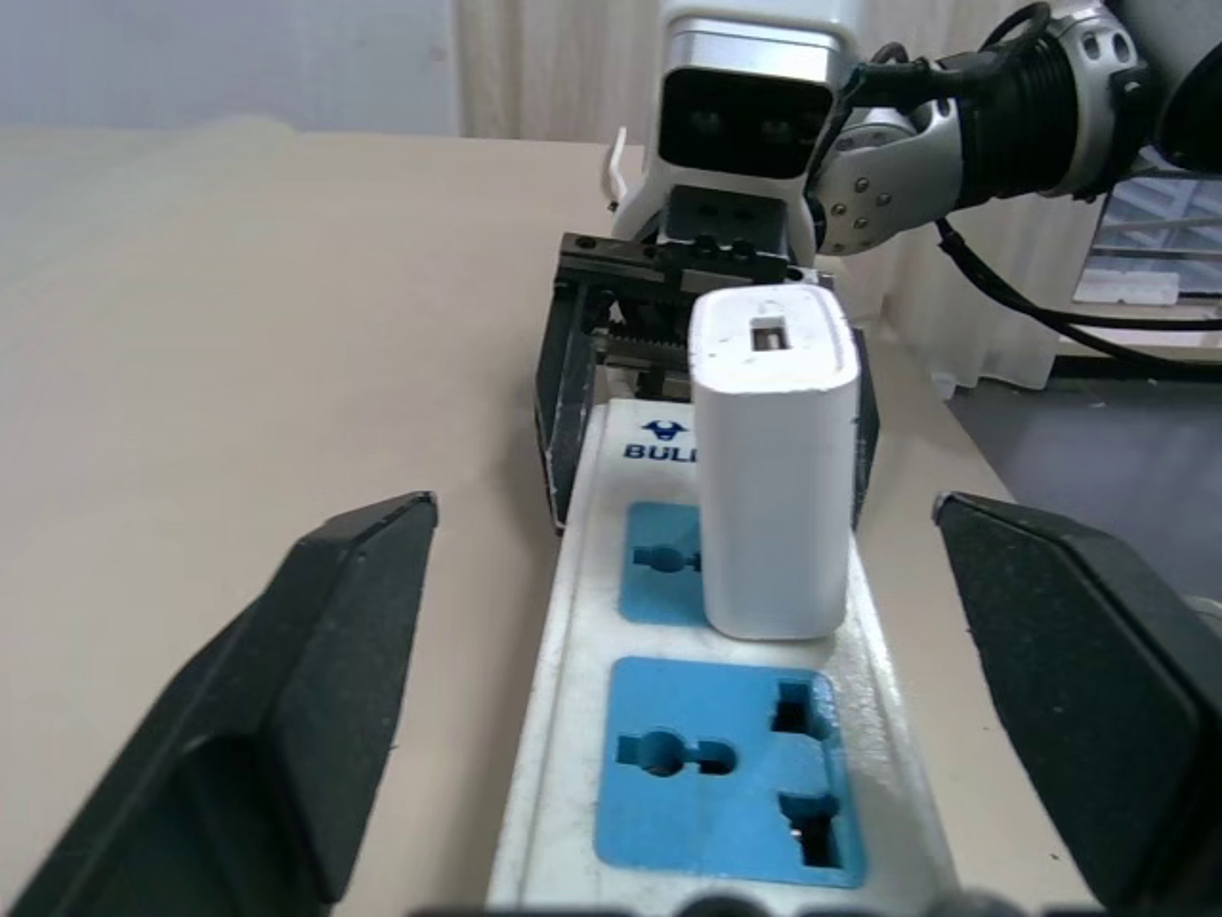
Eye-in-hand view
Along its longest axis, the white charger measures 56 millimetres.
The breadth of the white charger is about 21 millimetres.
